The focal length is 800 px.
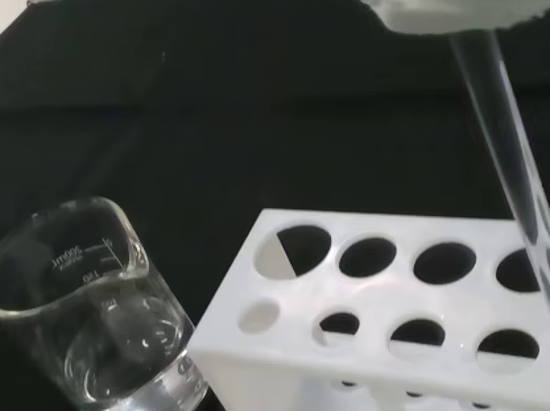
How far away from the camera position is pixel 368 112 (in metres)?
0.50

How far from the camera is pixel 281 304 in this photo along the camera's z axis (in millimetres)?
284

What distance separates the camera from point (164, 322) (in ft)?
1.18

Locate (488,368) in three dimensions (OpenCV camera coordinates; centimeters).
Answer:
(6.4, 4.9, 23.7)

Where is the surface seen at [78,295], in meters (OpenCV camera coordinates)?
(-0.075, 0.035, 0.310)

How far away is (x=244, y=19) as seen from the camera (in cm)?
65.3

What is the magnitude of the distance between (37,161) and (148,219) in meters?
0.14

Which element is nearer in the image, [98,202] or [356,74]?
[98,202]

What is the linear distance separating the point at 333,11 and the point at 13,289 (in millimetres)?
355

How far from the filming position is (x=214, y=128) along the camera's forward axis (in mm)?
552

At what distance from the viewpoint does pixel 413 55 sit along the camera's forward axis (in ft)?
1.75

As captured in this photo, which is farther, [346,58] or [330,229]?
[346,58]

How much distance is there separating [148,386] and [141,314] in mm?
38

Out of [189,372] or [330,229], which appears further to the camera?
[189,372]

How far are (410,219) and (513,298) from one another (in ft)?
0.18

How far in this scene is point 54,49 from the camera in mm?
734

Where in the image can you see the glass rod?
(528, 204)

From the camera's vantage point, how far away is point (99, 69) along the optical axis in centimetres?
67.5
